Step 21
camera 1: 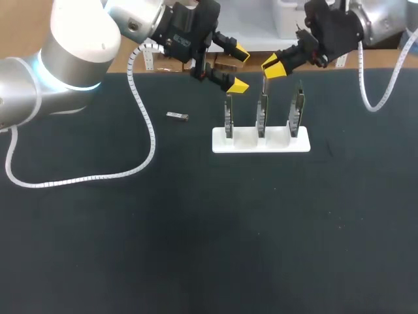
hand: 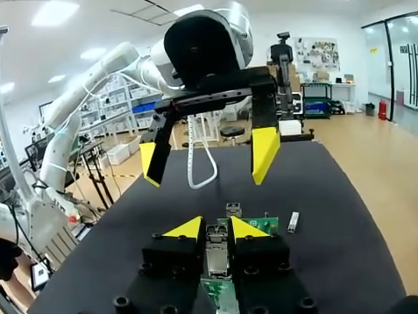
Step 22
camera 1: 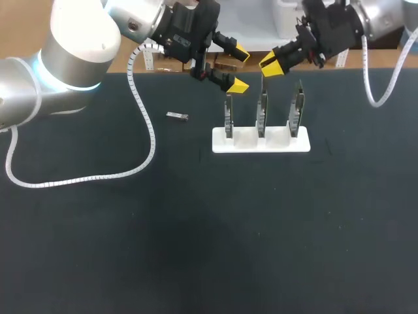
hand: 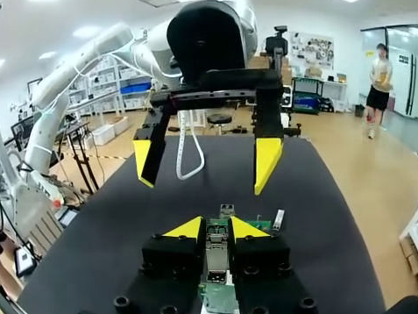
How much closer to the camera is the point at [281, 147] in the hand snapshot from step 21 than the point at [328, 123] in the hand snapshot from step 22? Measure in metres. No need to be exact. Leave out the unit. 2.14
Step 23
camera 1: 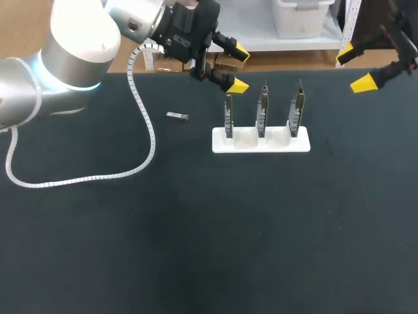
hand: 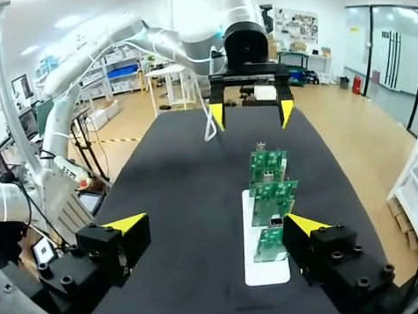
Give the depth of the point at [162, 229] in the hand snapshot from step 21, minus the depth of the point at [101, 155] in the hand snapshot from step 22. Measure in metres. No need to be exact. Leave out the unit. -2.05
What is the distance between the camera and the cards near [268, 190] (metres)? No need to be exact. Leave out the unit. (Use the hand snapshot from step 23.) 0.26
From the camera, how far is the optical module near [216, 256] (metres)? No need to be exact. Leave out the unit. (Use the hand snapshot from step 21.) 0.11
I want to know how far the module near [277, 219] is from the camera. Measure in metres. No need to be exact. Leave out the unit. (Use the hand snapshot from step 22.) 0.35
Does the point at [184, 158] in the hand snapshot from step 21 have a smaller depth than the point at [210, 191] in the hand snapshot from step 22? No
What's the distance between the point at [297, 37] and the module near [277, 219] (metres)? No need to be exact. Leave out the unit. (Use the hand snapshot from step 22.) 4.32
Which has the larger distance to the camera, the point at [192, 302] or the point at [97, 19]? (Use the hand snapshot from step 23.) point at [97, 19]
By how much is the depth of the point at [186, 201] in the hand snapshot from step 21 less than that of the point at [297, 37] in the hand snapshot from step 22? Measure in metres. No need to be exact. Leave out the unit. 2.66
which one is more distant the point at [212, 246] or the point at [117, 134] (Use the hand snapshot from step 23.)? point at [117, 134]
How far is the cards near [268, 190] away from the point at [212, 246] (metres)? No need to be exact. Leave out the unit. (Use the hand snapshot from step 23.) 0.17
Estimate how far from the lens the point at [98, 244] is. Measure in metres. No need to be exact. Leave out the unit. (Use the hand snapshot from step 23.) 0.07
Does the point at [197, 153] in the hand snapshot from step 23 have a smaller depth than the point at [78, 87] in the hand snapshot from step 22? Yes
